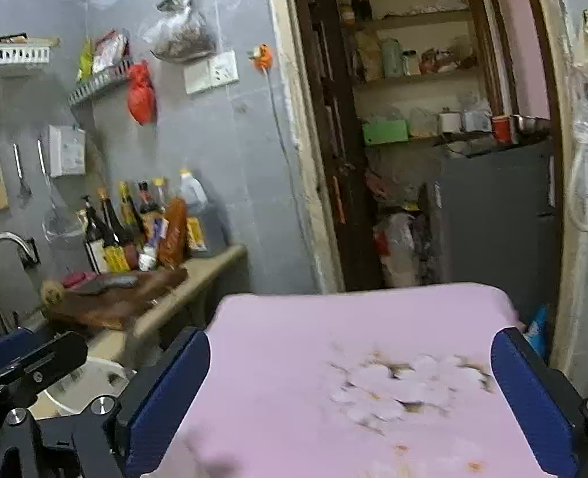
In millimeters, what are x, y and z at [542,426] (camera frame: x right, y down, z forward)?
(59, 47, 61)

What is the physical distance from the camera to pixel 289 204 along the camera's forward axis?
956 mm

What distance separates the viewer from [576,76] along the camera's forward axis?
1.903 ft

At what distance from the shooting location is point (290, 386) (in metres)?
0.418

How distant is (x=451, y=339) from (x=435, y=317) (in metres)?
0.058

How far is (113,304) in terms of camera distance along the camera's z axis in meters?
0.706

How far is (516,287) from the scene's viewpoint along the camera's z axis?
115.4 centimetres

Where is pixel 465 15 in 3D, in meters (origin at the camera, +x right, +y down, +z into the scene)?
(0.976, -1.354, 1.609)

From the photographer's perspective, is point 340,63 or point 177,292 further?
point 340,63

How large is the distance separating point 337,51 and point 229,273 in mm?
1202

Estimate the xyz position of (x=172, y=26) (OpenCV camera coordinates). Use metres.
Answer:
(-0.352, -0.568, 0.792)

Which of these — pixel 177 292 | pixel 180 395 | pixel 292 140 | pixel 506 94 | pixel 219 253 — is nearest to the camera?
pixel 180 395

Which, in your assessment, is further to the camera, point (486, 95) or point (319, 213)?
point (486, 95)

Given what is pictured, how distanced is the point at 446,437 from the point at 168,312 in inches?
23.21

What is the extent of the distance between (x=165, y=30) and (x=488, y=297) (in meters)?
0.988

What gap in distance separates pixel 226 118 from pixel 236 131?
5.1cm

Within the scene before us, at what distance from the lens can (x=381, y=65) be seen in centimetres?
188.0

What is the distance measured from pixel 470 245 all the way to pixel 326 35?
116.5 centimetres

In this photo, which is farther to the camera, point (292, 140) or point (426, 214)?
point (426, 214)

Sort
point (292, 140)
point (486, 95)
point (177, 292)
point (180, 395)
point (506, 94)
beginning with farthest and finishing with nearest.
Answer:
point (486, 95) → point (506, 94) → point (292, 140) → point (177, 292) → point (180, 395)

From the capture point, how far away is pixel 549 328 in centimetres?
95.4

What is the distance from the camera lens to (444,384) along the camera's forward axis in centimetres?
35.2

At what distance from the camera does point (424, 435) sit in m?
0.288
